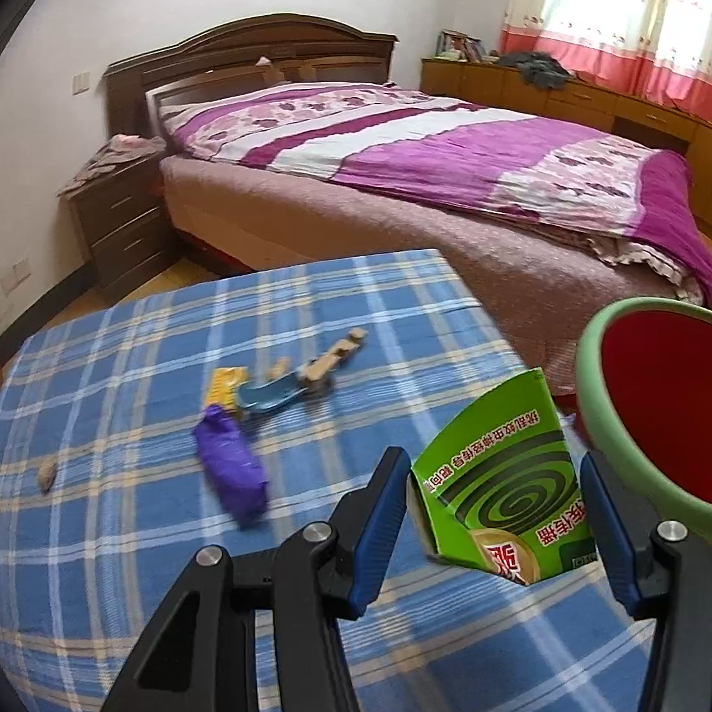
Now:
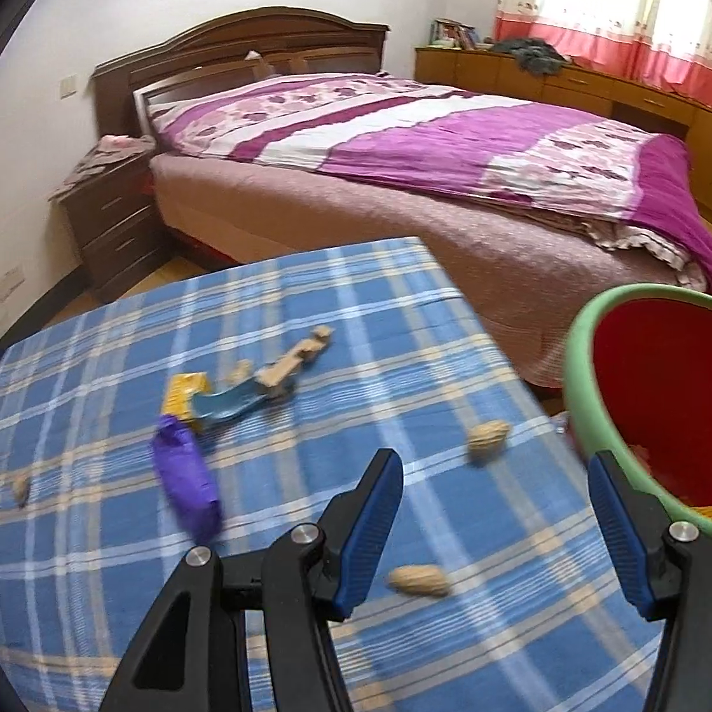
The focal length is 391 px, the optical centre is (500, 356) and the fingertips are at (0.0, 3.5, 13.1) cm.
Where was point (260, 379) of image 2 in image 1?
[302, 374]
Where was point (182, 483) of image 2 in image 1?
[231, 466]
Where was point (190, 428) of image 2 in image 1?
[234, 417]
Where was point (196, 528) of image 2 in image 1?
[242, 508]
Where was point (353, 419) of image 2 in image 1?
[389, 412]
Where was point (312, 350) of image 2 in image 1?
[348, 349]
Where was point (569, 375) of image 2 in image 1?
[580, 380]
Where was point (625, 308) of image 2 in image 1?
[629, 319]
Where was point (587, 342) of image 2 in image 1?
[597, 350]
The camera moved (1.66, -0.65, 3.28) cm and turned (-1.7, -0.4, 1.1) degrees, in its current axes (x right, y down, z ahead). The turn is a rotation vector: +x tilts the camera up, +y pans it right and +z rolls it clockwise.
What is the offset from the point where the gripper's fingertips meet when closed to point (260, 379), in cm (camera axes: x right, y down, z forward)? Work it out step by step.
Match in image 1: (302, 374)
Lens distortion: too large to triangulate
Depth by eye ≈ 20.3 cm
Right of the camera ≈ -14.4 cm
Down from the camera ≈ 1.4 cm
Offset = (right, down, depth) − fingertips = (-14.4, 1.4, 20.3) − (0.0, 3.5, 13.1) = (-14.4, -2.1, 7.2) cm
Is that point where the fingertips would close? no
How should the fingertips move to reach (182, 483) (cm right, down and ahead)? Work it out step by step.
Match in image 1: (231, 466)
Lens distortion: too large to triangulate
Depth by eye ≈ 14.5 cm
Right of the camera ≈ -16.7 cm
Down from the camera ≈ 6.7 cm
Offset = (right, down, depth) − fingertips = (-16.7, 6.7, 14.5) − (0.0, 3.5, 13.1) = (-16.7, 3.2, 1.4) cm
Is that point where the fingertips would close? no
